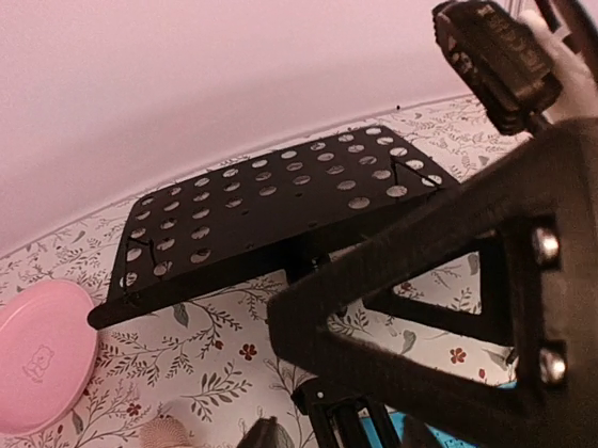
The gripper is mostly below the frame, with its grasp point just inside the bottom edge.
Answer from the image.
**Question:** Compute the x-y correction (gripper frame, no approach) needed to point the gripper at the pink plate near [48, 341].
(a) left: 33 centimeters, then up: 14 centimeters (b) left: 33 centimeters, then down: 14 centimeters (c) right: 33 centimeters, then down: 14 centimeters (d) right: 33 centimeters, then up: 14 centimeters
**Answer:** b

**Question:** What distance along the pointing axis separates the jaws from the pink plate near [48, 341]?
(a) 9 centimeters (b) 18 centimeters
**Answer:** b

